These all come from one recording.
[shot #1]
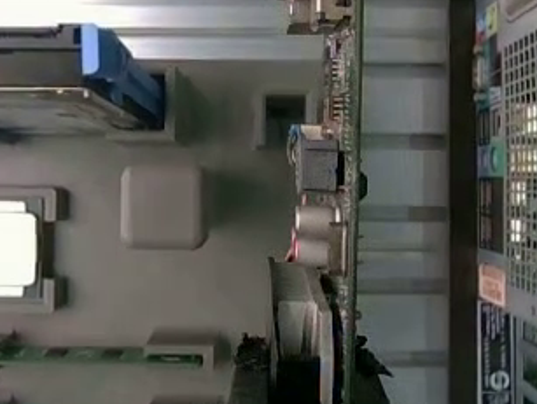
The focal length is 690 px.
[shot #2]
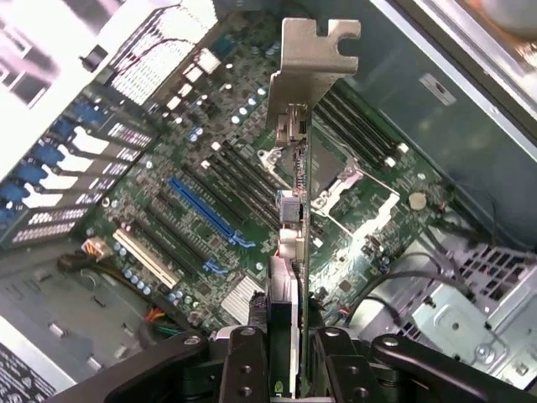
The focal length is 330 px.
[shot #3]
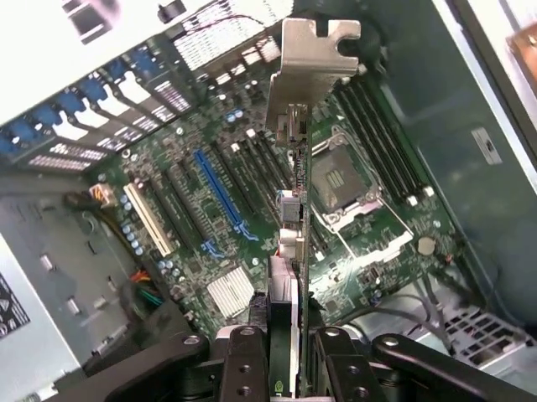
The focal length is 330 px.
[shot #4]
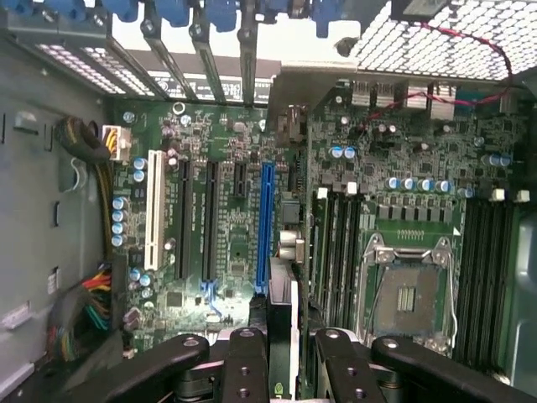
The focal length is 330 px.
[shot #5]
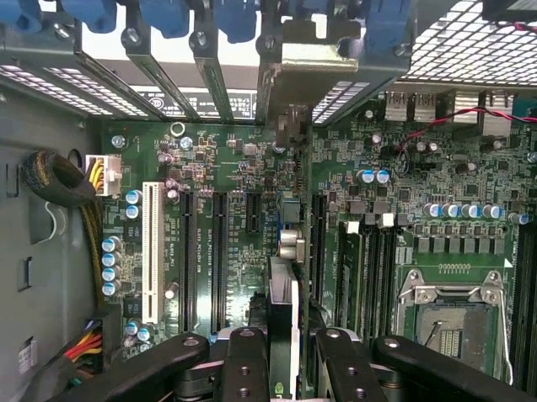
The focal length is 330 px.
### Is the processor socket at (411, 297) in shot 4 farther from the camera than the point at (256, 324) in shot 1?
No

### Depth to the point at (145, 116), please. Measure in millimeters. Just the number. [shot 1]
316

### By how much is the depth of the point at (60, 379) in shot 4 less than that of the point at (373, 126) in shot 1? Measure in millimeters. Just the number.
214

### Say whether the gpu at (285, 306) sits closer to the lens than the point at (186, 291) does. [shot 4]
Yes

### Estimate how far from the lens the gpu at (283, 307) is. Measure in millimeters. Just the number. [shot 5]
123

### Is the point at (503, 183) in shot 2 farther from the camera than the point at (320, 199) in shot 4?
Yes

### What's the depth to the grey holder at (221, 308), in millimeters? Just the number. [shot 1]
377

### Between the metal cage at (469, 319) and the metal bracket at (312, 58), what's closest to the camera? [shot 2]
metal bracket

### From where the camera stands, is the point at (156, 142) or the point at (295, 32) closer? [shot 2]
point at (295, 32)

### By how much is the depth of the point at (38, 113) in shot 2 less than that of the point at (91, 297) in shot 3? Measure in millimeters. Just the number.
58

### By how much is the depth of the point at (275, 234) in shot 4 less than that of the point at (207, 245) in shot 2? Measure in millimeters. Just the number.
114

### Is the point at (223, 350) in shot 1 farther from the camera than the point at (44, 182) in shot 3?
Yes

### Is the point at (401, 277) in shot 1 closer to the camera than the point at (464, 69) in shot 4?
No

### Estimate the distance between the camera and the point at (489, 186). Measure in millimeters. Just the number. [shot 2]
303

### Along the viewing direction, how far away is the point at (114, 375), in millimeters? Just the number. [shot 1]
377

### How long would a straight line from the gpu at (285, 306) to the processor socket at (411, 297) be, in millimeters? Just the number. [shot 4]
180

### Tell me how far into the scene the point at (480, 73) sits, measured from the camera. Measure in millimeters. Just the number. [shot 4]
209

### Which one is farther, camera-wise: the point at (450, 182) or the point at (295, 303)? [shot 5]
point at (450, 182)

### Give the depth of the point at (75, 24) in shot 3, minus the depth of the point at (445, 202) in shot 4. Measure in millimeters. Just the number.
77

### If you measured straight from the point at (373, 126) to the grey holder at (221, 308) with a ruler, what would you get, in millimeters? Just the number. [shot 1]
130

